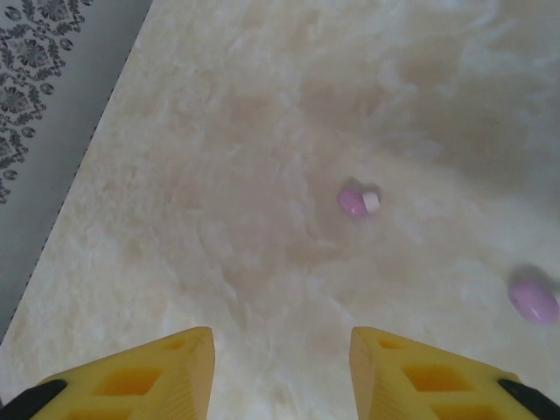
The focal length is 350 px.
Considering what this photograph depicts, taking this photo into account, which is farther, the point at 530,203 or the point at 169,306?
the point at 169,306

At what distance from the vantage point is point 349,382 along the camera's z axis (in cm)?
20.9

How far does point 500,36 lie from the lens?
0.201m

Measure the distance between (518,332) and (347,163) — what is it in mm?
137

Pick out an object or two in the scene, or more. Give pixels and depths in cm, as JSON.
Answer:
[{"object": "pink-purple earbud", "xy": [357, 200], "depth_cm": 21.6}]

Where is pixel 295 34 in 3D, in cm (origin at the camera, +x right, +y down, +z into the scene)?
(1.3, -14.9, 28.4)

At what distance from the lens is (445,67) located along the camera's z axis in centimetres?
21.4

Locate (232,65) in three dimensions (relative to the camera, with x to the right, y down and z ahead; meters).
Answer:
(-0.044, -0.137, 0.317)

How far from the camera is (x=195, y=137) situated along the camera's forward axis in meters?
0.324

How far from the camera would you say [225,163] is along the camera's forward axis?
11.74 inches

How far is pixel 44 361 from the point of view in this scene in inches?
15.29

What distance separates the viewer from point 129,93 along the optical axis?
401 mm

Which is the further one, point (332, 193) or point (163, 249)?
point (163, 249)

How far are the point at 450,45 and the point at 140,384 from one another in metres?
0.244

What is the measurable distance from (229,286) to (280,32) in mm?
217

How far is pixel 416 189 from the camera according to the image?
21.0 cm

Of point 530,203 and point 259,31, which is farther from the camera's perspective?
point 259,31

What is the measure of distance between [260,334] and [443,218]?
0.480ft
